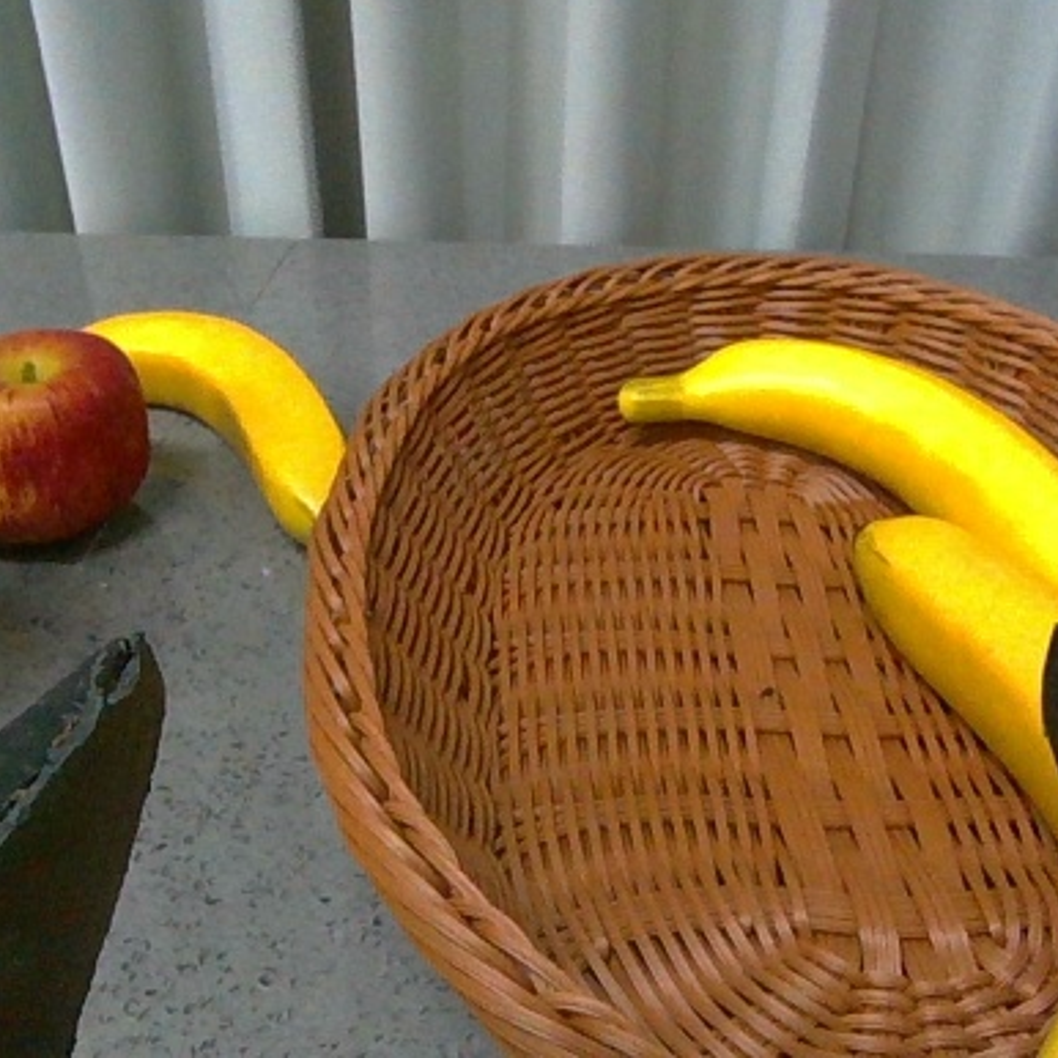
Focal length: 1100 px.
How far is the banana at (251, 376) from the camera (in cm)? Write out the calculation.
Physical size ≈ 4.0 cm
Edges: (208, 423), (279, 347)
Size in the image = sqrt((279 - 208)^2 + (423 - 347)^2) = 104 px
Distance = focal length * physical size / size in the image = 1100 * 4.0 / 104 = 42.3 cm
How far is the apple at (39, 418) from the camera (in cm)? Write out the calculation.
Physical size ≈ 7.3 cm
Edges: (39, 330), (39, 544)
Size in the image = 544 - 330 = 214 px
Distance = focal length * physical size / size in the image = 1100 * 7.3 / 214 = 37.5 cm
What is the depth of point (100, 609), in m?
0.35
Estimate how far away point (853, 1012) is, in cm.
22.4
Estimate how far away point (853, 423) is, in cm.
37.4
